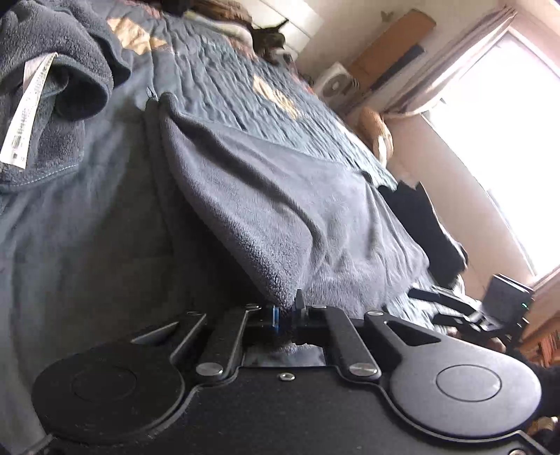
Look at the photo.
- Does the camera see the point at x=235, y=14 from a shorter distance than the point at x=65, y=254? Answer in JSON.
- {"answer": false}
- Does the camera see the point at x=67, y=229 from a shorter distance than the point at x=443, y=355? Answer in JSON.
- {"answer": false}
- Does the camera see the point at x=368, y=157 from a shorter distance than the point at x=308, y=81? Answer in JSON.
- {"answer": true}
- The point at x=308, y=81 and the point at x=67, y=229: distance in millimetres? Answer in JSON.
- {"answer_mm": 2063}
